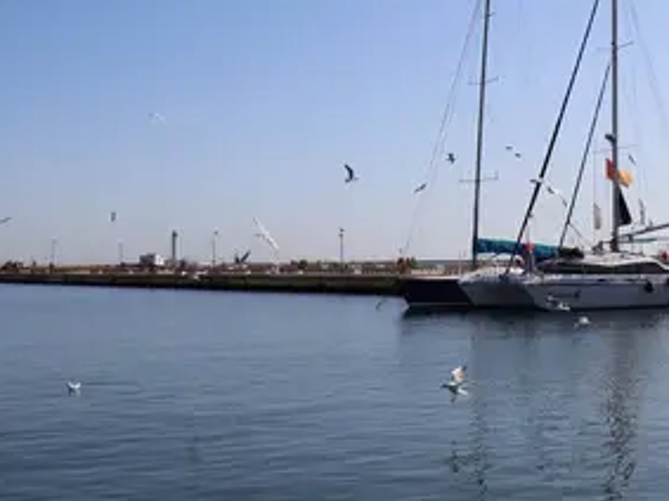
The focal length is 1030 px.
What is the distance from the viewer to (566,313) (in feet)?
200

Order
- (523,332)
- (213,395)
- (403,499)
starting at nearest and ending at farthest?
(403,499), (213,395), (523,332)

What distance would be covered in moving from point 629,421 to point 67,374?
59.7 feet

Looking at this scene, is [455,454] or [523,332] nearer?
[455,454]

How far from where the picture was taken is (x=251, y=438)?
20.0 metres

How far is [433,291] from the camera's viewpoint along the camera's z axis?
218ft

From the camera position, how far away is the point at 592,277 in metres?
62.0

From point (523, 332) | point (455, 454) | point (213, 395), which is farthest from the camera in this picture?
point (523, 332)

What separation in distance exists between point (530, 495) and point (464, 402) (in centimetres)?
1006

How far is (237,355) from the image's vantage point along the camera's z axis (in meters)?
38.1

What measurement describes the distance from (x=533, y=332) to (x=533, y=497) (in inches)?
1341

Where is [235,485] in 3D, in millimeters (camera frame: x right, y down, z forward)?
(-1486, 3552, 15579)

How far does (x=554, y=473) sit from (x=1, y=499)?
834cm

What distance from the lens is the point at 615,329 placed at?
49.8m

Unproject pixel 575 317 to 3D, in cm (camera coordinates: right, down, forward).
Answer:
(1391, 390, 5873)

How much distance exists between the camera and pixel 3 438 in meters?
20.6

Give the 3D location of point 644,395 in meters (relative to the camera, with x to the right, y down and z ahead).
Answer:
(7.85, 3.69, 25.70)

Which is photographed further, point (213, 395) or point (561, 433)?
point (213, 395)

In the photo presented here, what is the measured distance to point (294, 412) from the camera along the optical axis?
23.6m

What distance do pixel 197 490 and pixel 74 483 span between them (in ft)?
6.87

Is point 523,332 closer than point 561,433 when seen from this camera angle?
No

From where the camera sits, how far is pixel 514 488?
15115 millimetres

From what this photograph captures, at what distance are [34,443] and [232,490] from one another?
6.31 metres
